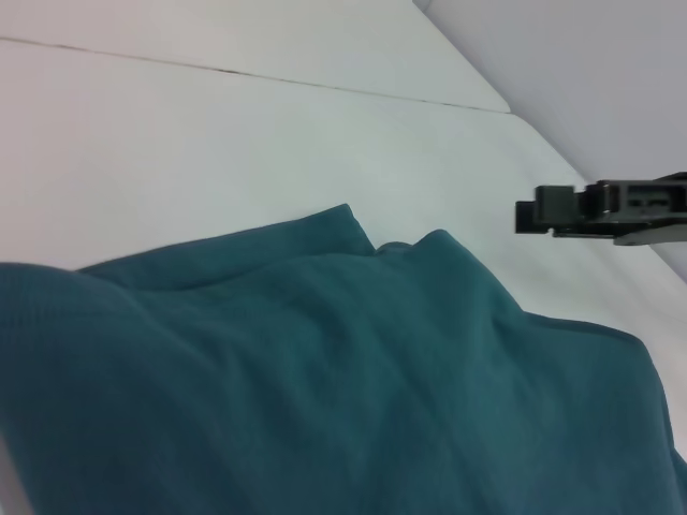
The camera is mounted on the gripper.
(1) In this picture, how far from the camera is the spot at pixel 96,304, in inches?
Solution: 7.7 inches or so.
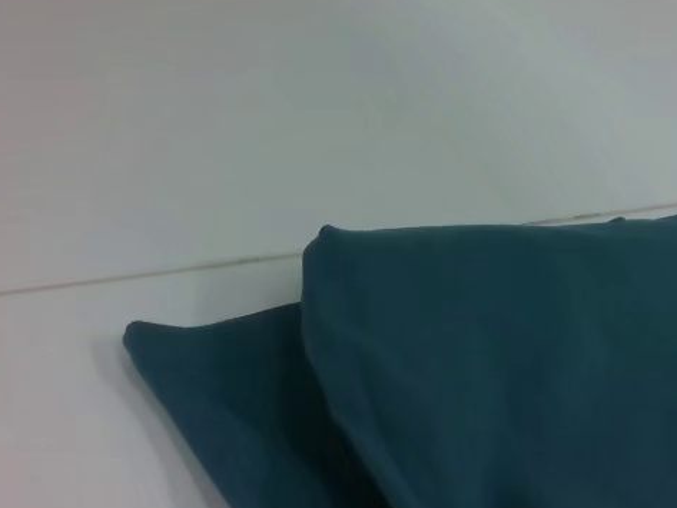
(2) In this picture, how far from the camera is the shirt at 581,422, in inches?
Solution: 11.8 inches or so.
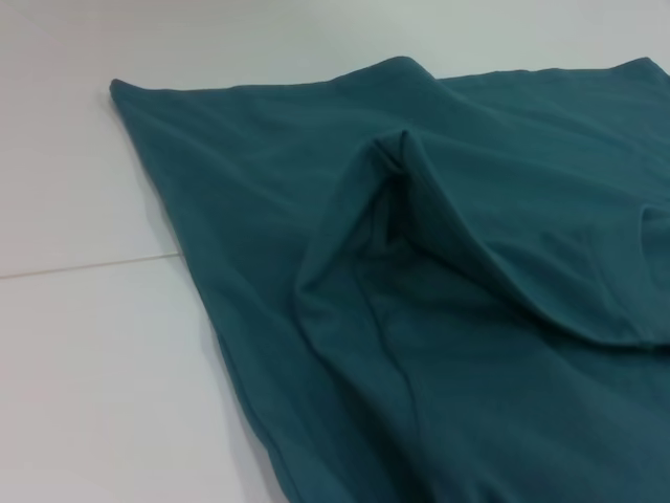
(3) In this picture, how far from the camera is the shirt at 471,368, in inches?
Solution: 10.6 inches or so.
